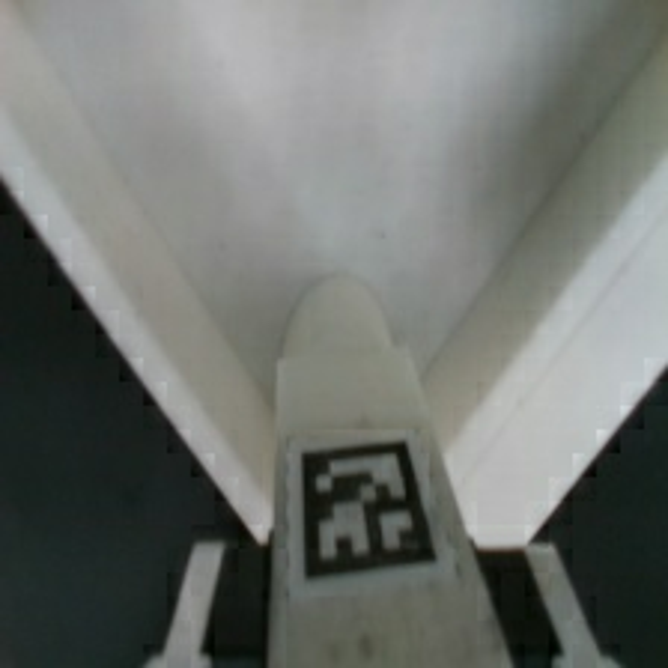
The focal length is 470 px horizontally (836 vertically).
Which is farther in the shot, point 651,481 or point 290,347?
point 651,481

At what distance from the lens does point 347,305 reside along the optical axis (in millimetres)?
130

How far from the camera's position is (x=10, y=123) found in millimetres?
99

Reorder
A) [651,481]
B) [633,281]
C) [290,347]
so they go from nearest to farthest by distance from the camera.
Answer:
[633,281] < [290,347] < [651,481]

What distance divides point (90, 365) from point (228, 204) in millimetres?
50

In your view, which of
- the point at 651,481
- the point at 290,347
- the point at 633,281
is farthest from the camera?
the point at 651,481

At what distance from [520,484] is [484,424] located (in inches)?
0.57

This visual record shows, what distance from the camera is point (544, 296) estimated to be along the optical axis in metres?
0.116

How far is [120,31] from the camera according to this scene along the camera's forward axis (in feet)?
0.392

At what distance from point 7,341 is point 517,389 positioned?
141 mm

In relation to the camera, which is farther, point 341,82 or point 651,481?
point 651,481

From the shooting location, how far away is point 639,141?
11.5 cm

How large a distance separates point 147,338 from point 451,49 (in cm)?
8.7

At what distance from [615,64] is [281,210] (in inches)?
3.65

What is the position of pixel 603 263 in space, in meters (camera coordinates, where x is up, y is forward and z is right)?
(0.009, 0.111, 0.062)

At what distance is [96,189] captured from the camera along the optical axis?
11.4cm

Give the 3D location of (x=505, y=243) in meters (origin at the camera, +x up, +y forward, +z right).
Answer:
(0.014, 0.136, 0.048)

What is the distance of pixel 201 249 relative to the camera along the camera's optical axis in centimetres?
13.2

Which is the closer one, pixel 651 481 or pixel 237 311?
pixel 237 311

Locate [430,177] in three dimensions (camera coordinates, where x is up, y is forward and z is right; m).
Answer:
(0.024, 0.131, 0.026)

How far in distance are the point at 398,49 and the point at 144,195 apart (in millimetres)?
71

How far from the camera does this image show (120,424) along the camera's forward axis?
14.3cm

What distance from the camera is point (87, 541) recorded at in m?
0.151
